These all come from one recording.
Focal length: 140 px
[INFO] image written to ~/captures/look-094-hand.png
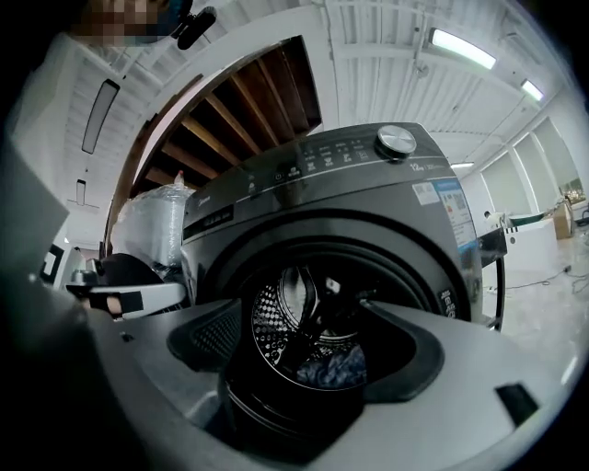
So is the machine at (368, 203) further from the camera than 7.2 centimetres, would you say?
Yes
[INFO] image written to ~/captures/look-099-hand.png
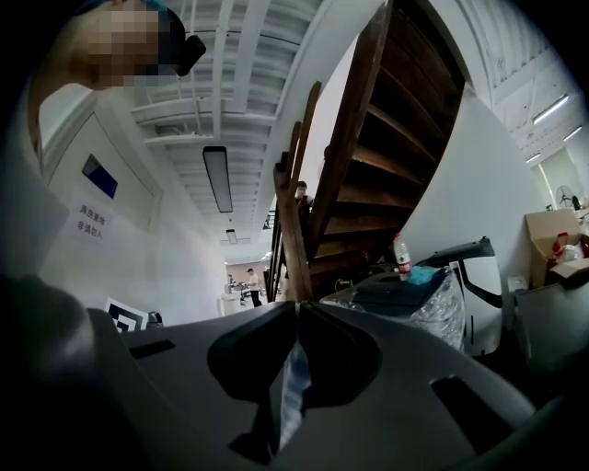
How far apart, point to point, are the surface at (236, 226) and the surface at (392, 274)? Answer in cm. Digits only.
358.6
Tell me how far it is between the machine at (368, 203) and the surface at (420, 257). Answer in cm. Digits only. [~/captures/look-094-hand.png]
10.0
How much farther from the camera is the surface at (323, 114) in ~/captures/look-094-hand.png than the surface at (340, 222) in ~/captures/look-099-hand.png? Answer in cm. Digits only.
34.2
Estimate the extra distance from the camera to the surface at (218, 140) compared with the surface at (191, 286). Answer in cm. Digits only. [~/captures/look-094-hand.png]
90.0
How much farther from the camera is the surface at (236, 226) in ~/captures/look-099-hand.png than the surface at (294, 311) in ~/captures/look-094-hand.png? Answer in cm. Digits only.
287.4
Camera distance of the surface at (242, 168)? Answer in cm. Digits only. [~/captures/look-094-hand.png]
24.2
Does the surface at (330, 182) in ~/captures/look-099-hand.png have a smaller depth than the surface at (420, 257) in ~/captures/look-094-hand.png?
No
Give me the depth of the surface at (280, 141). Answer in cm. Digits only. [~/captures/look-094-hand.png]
169.0
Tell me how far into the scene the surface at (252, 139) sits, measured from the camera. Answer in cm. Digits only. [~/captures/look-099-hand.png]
124.9
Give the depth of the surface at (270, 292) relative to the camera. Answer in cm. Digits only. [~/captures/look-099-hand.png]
268.4
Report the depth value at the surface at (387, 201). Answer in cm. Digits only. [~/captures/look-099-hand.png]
107.1
